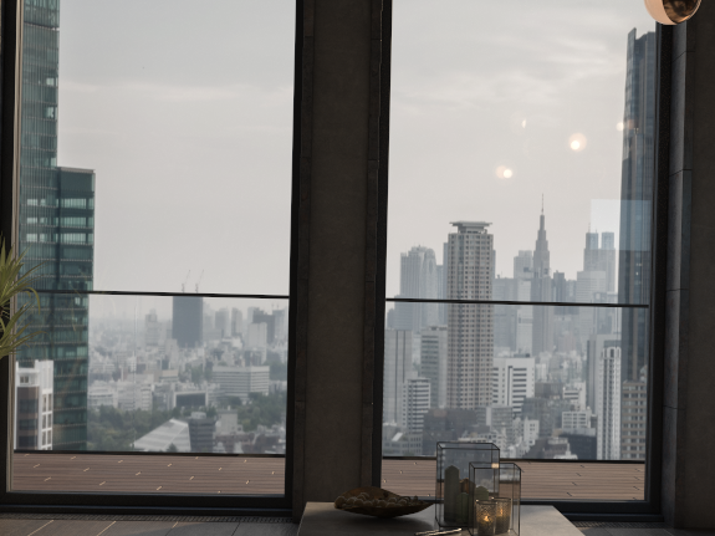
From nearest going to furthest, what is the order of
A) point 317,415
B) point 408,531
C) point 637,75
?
point 408,531, point 317,415, point 637,75

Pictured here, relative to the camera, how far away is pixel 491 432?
5.70m

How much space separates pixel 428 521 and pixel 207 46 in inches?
122

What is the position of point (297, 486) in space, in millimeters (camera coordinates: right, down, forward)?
(-294, 1081, 5389)

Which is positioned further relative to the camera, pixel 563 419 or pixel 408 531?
pixel 563 419

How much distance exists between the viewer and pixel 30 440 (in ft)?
18.7

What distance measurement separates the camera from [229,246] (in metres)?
5.75

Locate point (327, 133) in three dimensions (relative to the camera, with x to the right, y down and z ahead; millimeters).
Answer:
(-145, -663, 5513)

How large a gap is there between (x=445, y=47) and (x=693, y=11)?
2266 millimetres

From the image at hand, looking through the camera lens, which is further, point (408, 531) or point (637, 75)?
point (637, 75)

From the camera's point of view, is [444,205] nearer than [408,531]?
No

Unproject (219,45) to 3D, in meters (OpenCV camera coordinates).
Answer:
(-0.71, -1.15, 5.81)

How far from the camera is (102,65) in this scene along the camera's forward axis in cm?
580

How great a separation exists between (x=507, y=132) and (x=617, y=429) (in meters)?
1.67

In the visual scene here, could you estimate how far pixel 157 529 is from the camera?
5170mm

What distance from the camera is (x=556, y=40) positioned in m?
5.81

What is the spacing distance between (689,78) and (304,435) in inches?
103

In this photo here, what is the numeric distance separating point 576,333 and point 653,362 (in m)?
0.43

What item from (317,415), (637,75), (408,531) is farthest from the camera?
(637,75)

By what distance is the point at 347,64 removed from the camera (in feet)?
18.2

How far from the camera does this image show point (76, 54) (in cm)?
581

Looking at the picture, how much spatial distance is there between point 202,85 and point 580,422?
2.64m

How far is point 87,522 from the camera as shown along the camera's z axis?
5.31 meters
